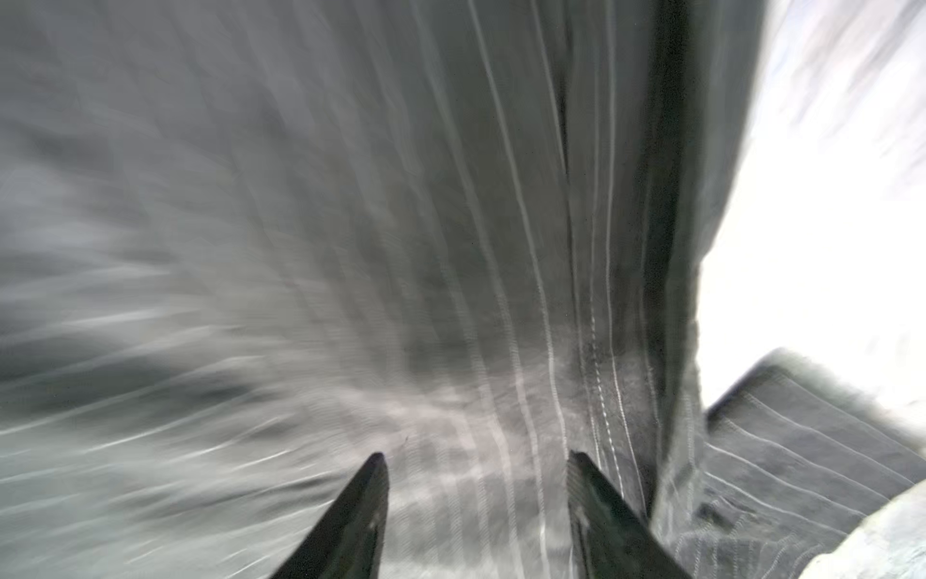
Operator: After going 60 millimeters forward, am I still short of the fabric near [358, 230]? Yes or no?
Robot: no
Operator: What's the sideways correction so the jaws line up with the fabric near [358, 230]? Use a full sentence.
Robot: With respect to the gripper tips, the lateral displacement of the fabric near [358, 230] is 3.3 centimeters to the left.
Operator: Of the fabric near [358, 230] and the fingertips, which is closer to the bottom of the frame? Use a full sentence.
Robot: The fingertips are nearer the bottom of the frame than the fabric near [358, 230].
